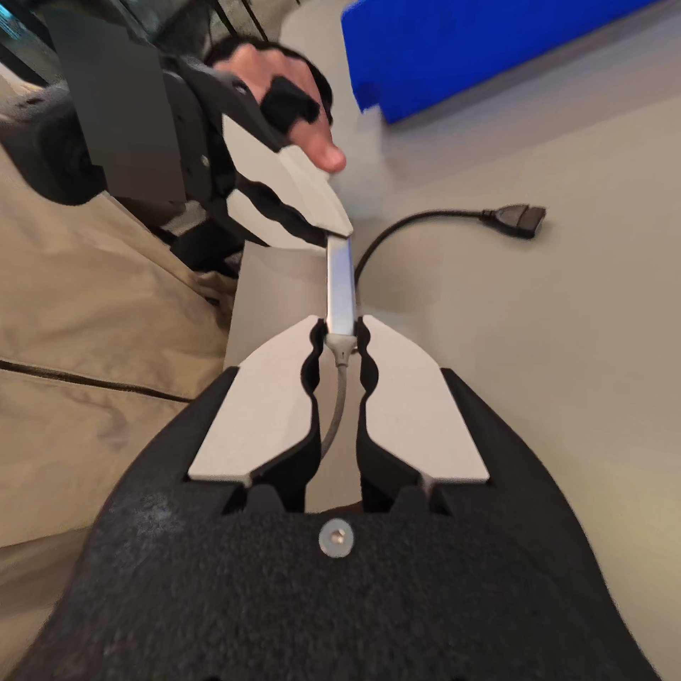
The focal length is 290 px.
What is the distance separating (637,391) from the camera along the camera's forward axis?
153 millimetres

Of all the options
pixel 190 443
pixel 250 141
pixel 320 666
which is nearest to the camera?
pixel 320 666

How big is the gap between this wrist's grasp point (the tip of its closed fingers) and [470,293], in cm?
11.9

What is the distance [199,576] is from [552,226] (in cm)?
25.6

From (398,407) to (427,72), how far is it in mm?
316

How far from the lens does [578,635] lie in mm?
40

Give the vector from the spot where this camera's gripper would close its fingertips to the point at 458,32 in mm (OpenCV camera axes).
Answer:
(94, -234, 82)

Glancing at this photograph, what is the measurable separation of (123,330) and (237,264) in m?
0.346

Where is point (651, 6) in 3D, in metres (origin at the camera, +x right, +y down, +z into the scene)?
(0.231, -0.248, 0.212)

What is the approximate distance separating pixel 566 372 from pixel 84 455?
1.158ft

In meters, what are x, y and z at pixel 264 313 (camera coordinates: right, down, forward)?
(-0.081, -0.028, 0.303)

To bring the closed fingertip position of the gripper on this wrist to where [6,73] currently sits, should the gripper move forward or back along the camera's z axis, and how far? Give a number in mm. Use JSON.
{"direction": "forward", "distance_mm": 136}

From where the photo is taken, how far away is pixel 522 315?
0.622ft

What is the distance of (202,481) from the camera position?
62mm

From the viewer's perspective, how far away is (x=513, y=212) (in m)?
0.200

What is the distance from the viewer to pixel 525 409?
17.3 cm

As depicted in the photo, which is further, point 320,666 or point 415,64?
point 415,64

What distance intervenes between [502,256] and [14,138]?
0.910 feet

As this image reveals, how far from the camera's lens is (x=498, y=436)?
0.072 m

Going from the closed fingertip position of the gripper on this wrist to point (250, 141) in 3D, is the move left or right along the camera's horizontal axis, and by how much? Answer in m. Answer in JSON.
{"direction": "left", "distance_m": 0.050}

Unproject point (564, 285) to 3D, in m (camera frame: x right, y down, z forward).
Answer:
(0.144, -0.035, 0.184)

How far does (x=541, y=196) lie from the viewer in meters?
0.207

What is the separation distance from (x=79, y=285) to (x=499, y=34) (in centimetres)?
41.8

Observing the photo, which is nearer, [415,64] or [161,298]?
[415,64]

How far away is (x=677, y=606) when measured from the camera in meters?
0.125

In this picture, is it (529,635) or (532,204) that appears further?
(532,204)

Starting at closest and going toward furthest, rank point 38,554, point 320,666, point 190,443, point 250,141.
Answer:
point 320,666 → point 190,443 → point 250,141 → point 38,554
